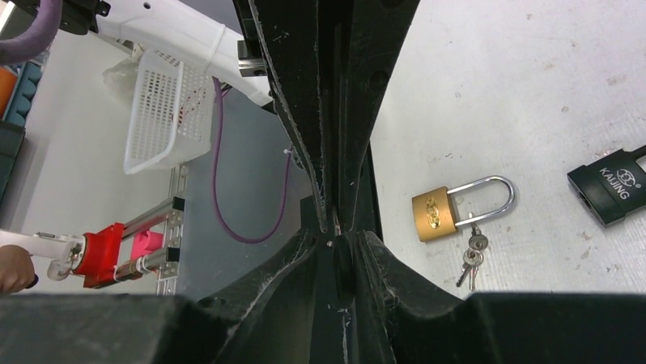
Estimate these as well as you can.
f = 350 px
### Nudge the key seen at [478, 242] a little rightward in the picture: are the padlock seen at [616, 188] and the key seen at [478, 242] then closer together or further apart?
Closer together

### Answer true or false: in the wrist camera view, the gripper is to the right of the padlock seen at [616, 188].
False

